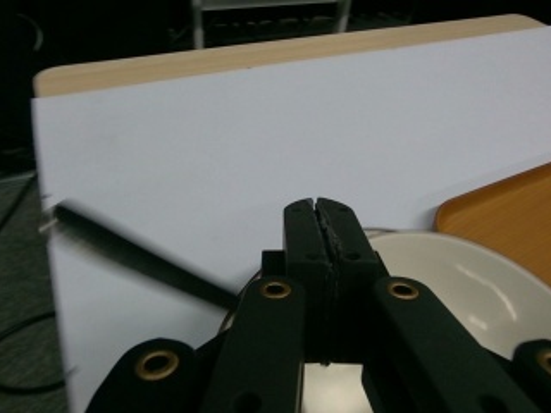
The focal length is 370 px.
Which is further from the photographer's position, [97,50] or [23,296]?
[97,50]

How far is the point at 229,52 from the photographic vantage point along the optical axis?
1.430ft

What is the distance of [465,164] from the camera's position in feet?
1.03

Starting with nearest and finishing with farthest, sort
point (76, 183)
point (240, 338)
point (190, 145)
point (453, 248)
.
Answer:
point (240, 338) < point (453, 248) < point (76, 183) < point (190, 145)

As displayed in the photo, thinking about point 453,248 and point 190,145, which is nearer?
point 453,248

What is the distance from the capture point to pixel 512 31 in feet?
1.81

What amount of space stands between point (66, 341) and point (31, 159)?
48.17 inches

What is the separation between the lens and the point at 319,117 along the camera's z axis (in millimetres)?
340

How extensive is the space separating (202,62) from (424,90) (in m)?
0.24

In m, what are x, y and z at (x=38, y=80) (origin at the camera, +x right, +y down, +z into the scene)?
(-0.230, -0.123, 0.363)

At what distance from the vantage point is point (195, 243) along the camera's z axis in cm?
23.3

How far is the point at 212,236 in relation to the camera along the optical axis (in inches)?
9.37

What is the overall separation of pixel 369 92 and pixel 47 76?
0.32 meters

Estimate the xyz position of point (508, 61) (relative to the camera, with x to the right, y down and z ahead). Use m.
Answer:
(0.304, -0.190, 0.476)

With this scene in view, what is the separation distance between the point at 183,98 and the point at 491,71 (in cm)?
37.2

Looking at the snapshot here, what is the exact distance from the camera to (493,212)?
27.0 centimetres

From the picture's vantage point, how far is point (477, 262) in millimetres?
153

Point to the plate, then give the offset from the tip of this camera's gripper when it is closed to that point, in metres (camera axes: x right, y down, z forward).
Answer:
(501, 302), offset (0.081, 0.033, 0.039)
